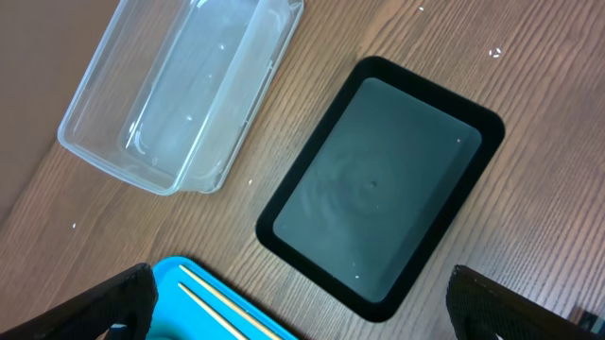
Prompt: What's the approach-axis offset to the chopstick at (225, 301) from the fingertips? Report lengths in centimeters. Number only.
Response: 22.0

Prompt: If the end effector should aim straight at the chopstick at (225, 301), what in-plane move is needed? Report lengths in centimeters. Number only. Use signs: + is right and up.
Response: -9.9, -25.4

